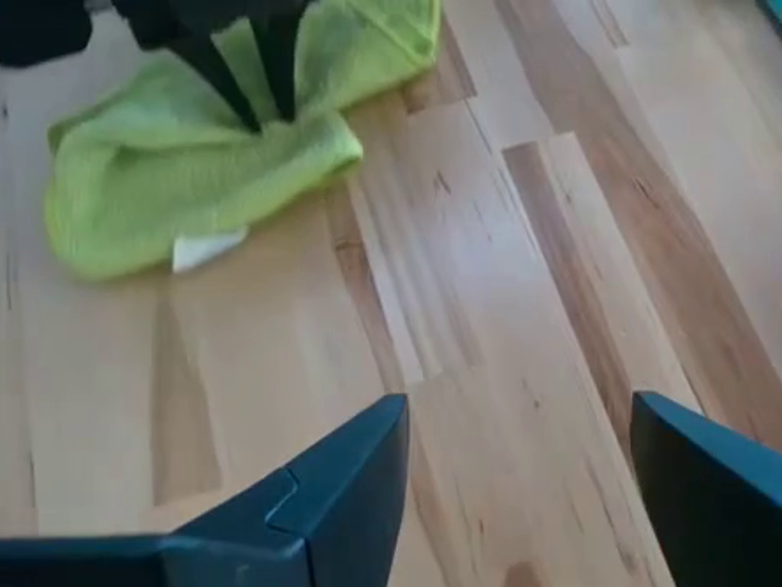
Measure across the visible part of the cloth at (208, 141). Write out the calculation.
Real size: about 23.1 cm
Edges: (45, 206), (435, 53)
Size in the image = sqrt((435 - 45)^2 + (206 - 53)^2) = 419 px
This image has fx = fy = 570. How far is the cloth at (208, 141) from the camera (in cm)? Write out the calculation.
Depth = focal length * real size / size in the image = 570 * 23.1 / 419 = 31.4 cm
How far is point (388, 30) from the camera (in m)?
0.32
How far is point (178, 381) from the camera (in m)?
0.28
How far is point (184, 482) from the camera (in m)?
0.27
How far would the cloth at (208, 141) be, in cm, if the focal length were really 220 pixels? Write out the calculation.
Depth = focal length * real size / size in the image = 220 * 23.1 / 419 = 12.1 cm
